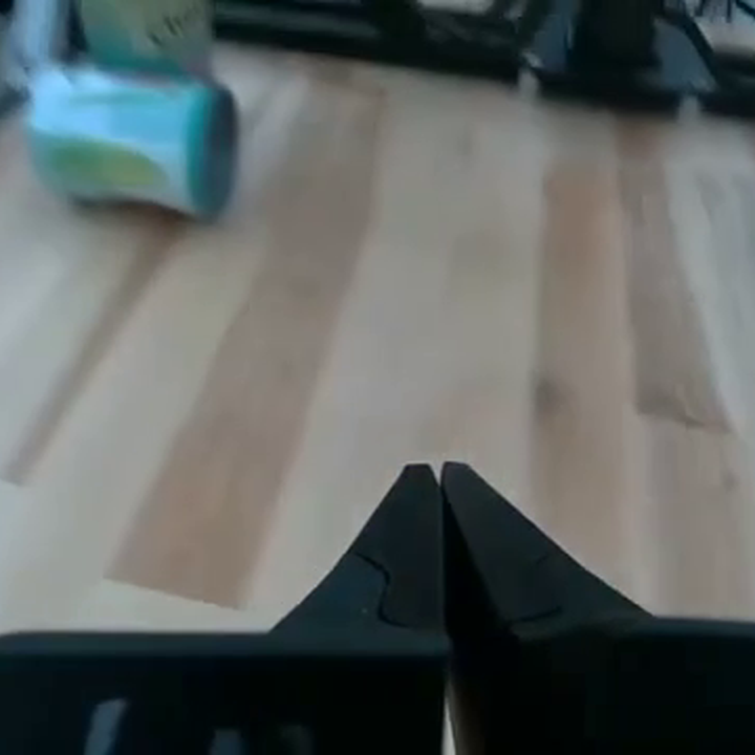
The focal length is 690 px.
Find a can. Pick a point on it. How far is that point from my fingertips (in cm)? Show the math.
Where the fingertips would meet: pixel (429, 498), depth ≈ 10.9 cm
Can: pixel (133, 133), depth ≈ 32.6 cm
Ahead = object depth - fingertip depth = 32.6 - 10.9 = 21.7 cm
Right of the fingertips ≈ -12.1 cm
Down from the fingertips ≈ -13.8 cm
Total distance = √(ahead² + right² + down²) = √(21.7² + (-12.1)² + (-13.8)²) = 28.4 cm
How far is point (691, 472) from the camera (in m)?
0.26
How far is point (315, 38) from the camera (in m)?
0.48
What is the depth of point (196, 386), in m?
0.28
